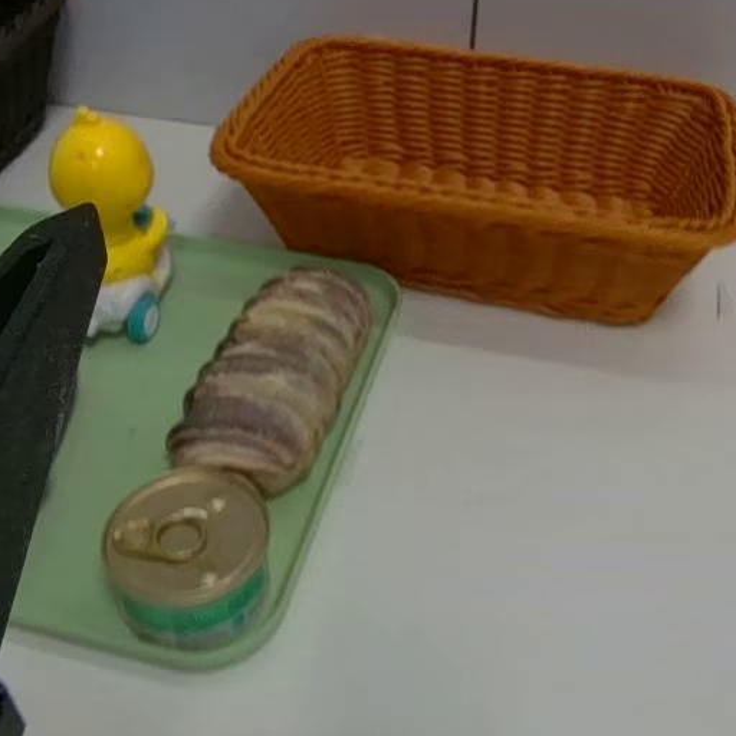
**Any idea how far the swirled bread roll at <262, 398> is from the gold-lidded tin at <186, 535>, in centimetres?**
It's about 7.7 cm.

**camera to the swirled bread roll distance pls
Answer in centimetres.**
About 42.1 cm from the camera.

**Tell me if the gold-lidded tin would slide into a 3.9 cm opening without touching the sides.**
no

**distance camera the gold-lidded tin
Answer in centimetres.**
The depth is 36.4 cm.

